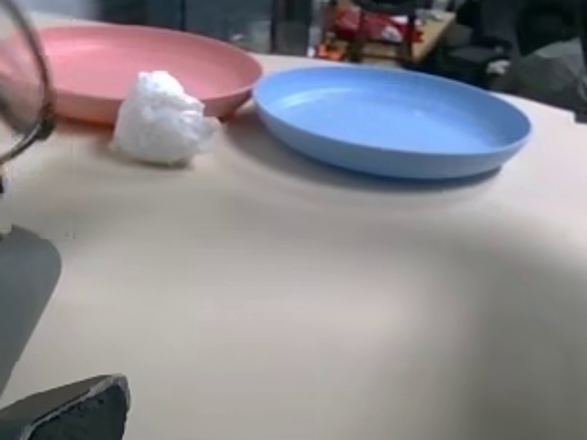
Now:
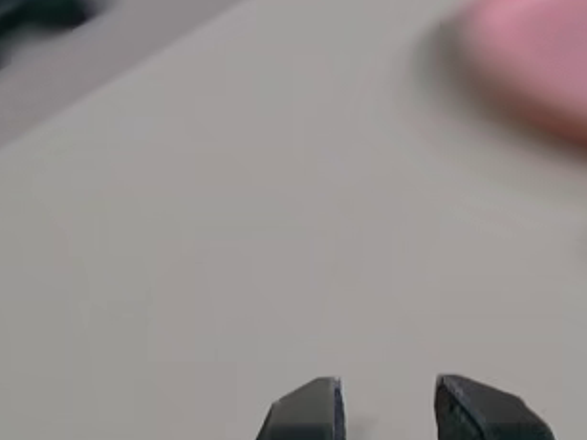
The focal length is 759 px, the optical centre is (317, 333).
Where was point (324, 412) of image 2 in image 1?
on the gripper
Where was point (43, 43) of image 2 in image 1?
out of view
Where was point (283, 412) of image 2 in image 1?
on the gripper
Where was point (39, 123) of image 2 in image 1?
out of view
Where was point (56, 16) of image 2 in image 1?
out of view
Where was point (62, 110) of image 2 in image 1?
out of view
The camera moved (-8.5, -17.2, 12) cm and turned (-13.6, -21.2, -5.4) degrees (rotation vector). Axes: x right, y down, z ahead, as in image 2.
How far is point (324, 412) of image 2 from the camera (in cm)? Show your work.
Same point in image 1: it moves with the camera, so can't triangulate
Depth by eye ≈ 8.2 cm
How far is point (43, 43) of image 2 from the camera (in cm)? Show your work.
Same point in image 1: out of view, so can't triangulate
Depth by eye ≈ 46.3 cm
